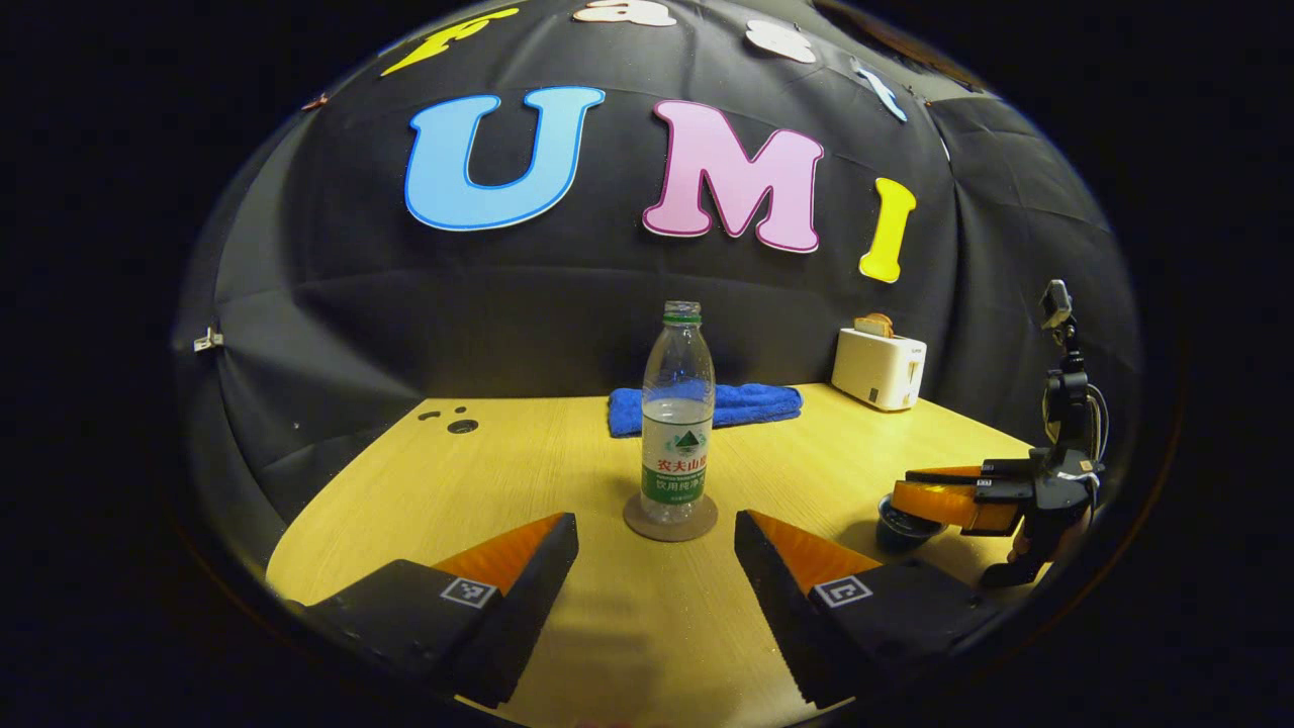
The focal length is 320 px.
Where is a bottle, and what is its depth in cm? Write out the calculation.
Position in the image: (680, 367)
Opposite edges: (643, 411), (712, 413)
Apparent span = √((712 − 643)² + (413 − 411)²) = 69 px
Physical span ≈ 5.6 cm
Depth = focal length × physical span ÷ apparent span = 320 × 5.6 ÷ 69 = 26.0 cm
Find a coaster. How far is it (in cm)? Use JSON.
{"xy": [662, 532], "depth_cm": 27.0}
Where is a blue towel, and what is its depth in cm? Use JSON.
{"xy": [752, 402], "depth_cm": 54.5}
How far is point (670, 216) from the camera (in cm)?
47.4
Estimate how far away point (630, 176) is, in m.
0.43
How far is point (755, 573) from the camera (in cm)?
10.7
